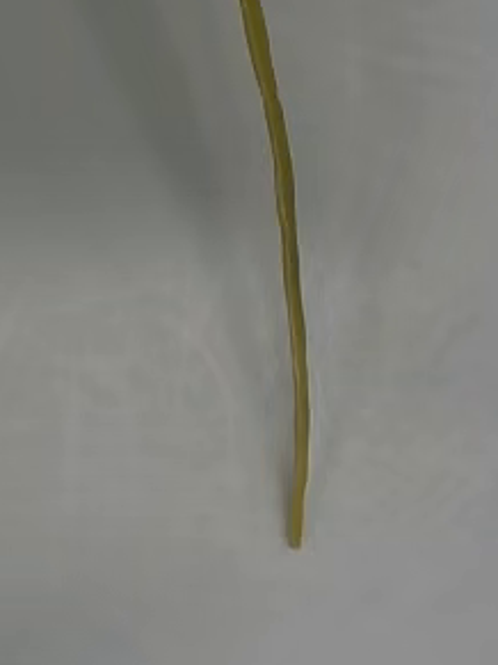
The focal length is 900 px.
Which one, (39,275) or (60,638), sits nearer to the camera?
(39,275)

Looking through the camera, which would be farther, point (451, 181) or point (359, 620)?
point (359, 620)

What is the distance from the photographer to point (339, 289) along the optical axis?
168 mm

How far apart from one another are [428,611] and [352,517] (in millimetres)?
32

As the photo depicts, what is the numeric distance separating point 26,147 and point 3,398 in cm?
4.9

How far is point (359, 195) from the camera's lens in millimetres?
160

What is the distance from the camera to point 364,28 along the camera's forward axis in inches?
5.81

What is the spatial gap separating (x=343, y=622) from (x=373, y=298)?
0.253ft

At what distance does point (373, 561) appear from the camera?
19.7cm

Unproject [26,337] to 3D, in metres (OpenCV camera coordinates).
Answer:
(-0.041, 0.001, 0.161)

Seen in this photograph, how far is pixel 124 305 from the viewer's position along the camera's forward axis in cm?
16.2

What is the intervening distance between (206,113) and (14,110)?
0.105 ft

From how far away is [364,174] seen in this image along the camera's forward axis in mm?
159

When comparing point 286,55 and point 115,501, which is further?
point 115,501

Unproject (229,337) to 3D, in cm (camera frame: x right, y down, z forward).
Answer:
(-0.4, 0.1, 16.8)

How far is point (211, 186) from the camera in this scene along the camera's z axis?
6.10 inches

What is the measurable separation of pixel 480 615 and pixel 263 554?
0.053 meters

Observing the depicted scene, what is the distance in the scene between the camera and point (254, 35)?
145 millimetres

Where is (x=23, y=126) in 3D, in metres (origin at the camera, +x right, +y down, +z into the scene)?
(-0.037, -0.034, 0.144)

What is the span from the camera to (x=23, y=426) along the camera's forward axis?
0.555 ft

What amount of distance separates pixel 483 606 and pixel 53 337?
114mm
